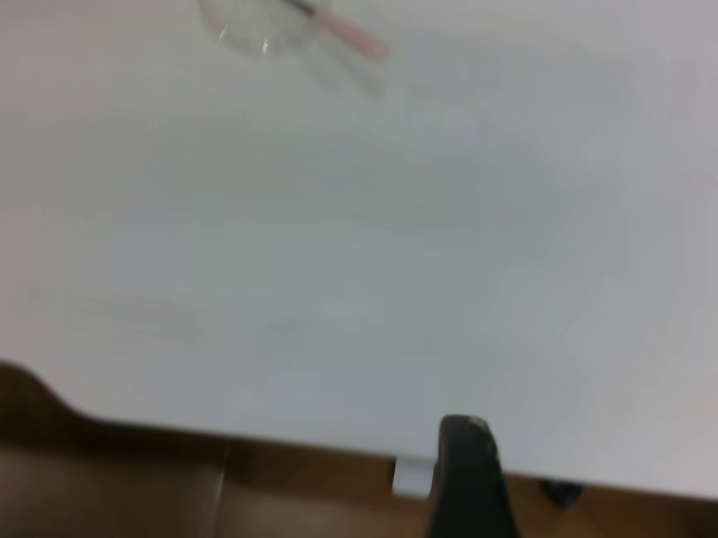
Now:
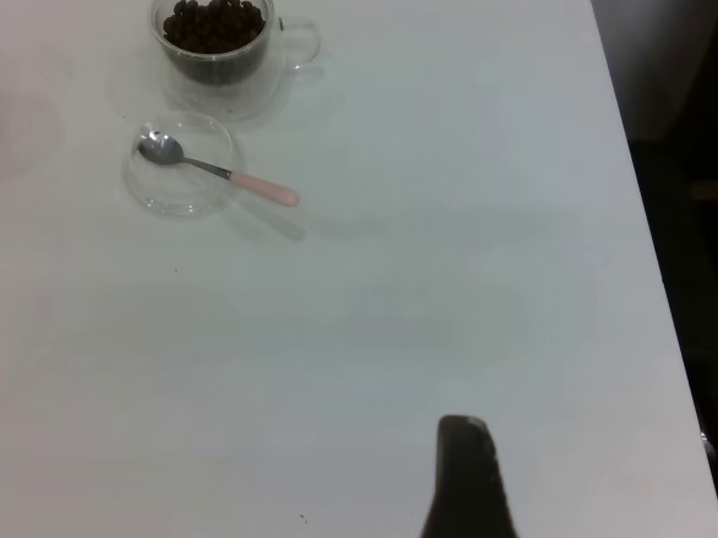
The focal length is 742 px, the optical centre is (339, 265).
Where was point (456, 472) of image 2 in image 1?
on the gripper
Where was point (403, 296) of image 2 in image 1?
[480, 176]
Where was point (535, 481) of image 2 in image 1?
[584, 386]
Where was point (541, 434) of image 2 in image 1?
[600, 341]
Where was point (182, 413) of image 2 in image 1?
[237, 265]
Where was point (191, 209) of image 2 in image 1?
[266, 48]
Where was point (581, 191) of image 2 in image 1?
[699, 84]
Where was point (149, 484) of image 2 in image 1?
[198, 329]
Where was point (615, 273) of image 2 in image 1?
[717, 182]
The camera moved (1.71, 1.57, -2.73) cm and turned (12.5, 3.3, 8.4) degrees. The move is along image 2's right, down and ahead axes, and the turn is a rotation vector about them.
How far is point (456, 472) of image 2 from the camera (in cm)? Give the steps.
Same point in image 1: it moves with the camera, so can't triangulate
Depth ≈ 10.3 cm
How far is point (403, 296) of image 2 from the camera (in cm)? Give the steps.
Same point in image 1: (480, 176)
Lens distortion: small
With the camera's turn undone = (480, 176) rotated by (-12.5, -3.3, -8.4) degrees = (433, 322)
Shift in x = 433 − 403 = 30 px
Pixels from centre = 433 − 339 = 94 px
Depth = (focal length × move right − pixels from centre × move ahead) ÷ shift = (742 × 1.71 − 94 × (-2.73)) ÷ 30 = (1268.82 − (-256.62)) ÷ 30 = 1525.44 ÷ 30 = 50.8 cm
